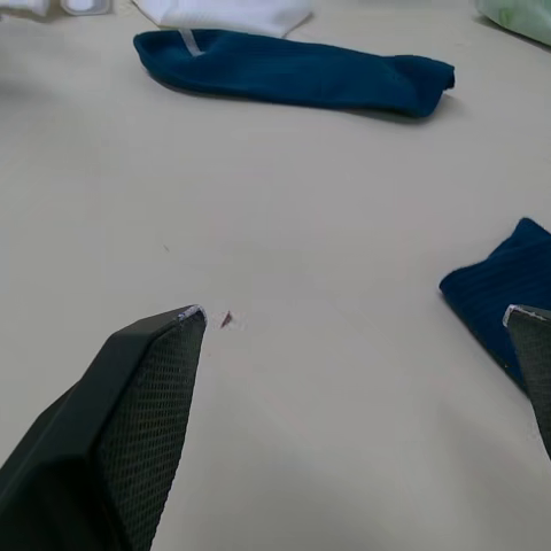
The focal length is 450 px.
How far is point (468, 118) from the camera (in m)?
0.310
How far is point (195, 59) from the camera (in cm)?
29.5
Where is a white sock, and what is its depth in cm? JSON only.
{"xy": [271, 17], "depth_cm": 35.9}
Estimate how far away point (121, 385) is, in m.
0.064
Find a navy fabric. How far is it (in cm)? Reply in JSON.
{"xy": [238, 63], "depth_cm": 30.1}
